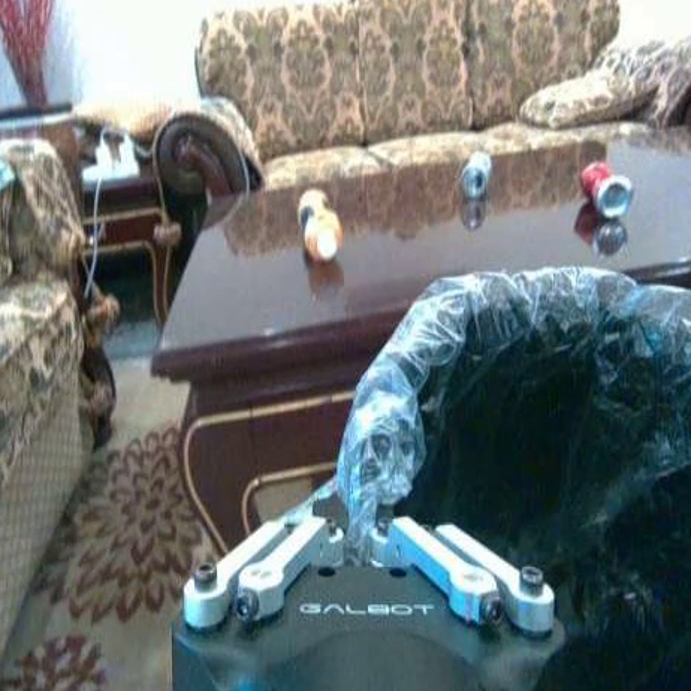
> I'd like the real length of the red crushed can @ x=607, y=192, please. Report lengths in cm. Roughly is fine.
11cm.
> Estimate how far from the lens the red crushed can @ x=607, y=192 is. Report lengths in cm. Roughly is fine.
87cm.
